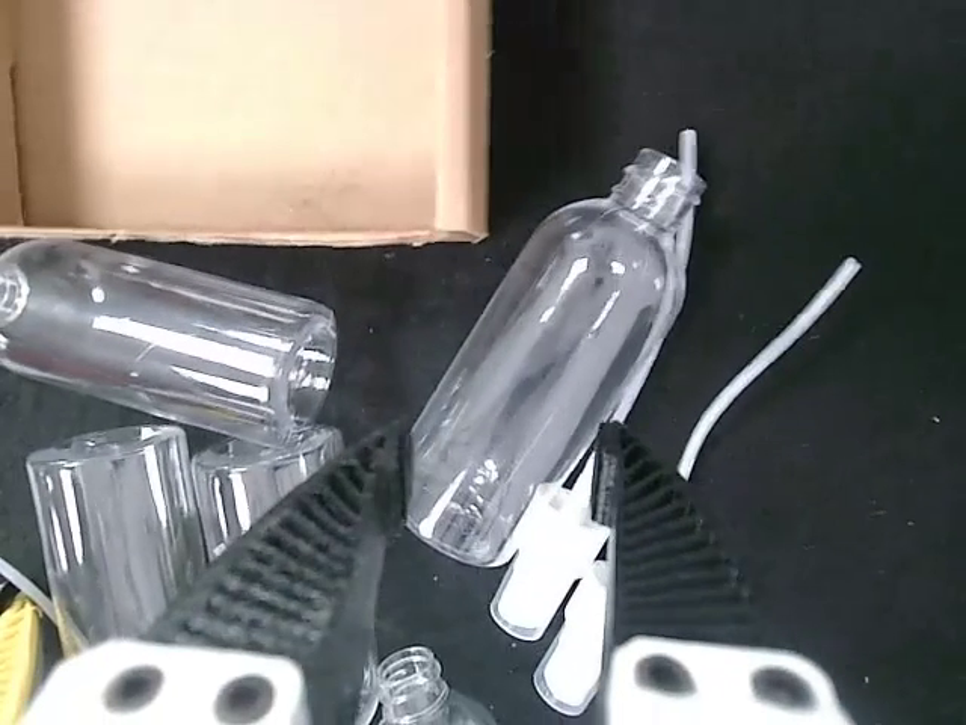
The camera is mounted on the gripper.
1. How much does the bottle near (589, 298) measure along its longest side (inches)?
4.4 inches
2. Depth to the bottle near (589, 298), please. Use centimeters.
16.2 centimeters
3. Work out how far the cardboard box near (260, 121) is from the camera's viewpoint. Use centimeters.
20.5 centimeters
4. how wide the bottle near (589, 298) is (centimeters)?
4.1 centimeters
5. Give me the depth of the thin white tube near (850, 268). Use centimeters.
18.4 centimeters
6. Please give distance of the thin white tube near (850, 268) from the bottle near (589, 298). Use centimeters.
7.8 centimeters
